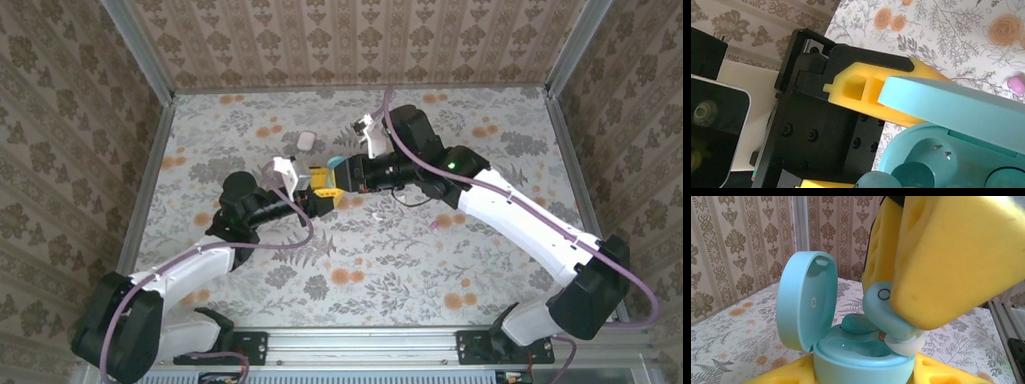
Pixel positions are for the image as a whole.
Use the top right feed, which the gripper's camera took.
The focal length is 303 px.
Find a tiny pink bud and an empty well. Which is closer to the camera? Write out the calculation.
Tiny pink bud: pixel (1016, 84), depth: about 32.9 cm
Empty well: pixel (924, 173), depth: about 10.2 cm
Compare the depths: 10.2 < 32.9
Answer: empty well
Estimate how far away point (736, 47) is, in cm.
62.4
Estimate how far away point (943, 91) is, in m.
0.07
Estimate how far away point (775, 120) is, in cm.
14.1
